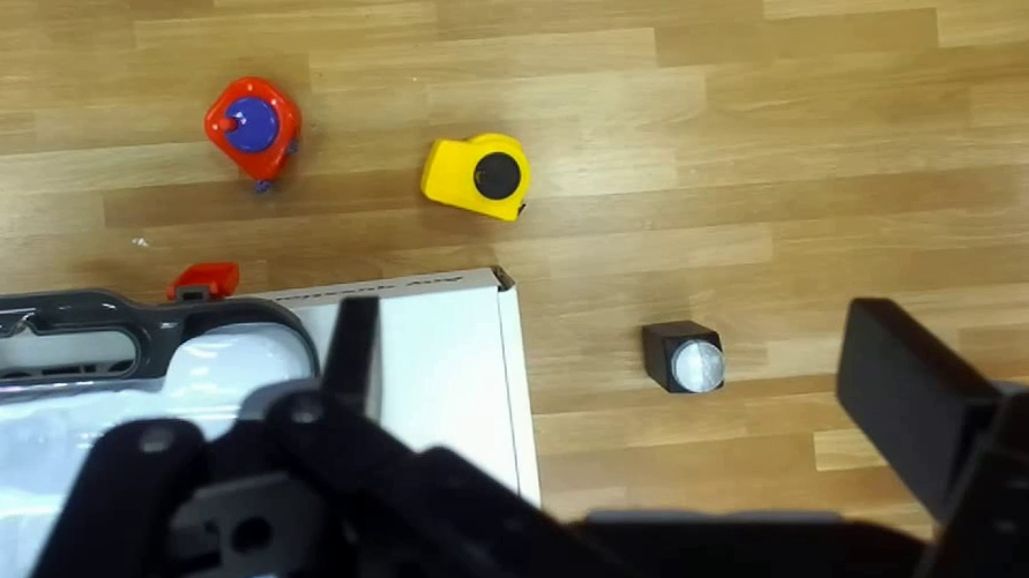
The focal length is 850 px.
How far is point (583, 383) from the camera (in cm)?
56.7
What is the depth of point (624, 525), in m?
0.10
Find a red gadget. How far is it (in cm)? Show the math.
Pixel: (252, 126)
Opposite edges: (223, 92), (287, 158)
Size in pixels = sqrt((287 - 223)^2 + (158 - 92)^2) = 92 px
Physical size: about 5.7 cm
Distance = focal length * physical size / size in pixels = 850 * 5.7 / 92 = 52.7 cm
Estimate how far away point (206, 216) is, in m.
0.56
